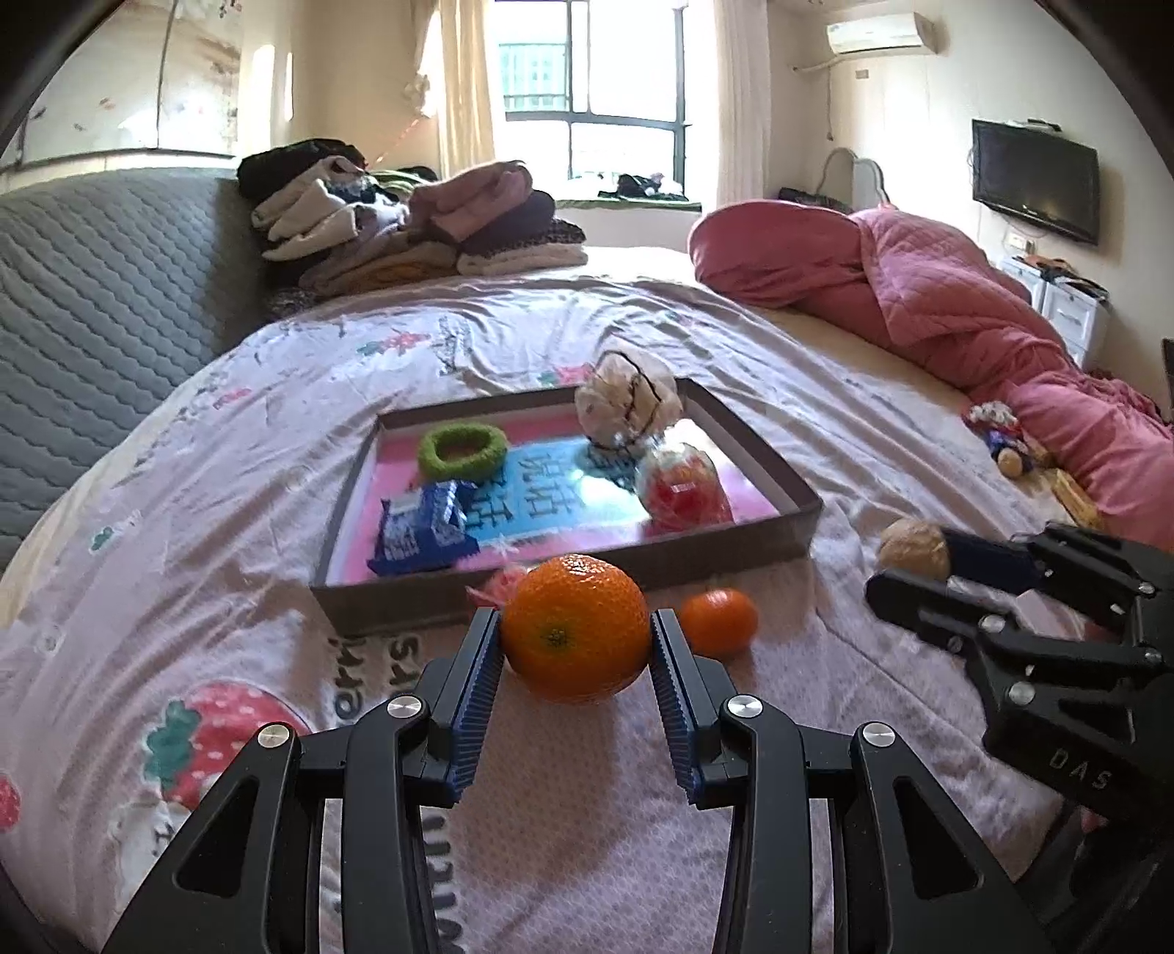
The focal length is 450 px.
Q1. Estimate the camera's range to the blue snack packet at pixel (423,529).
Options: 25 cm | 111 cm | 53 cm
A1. 25 cm

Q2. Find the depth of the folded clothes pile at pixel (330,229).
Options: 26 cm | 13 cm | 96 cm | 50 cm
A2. 96 cm

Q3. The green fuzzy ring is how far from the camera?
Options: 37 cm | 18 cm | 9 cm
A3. 37 cm

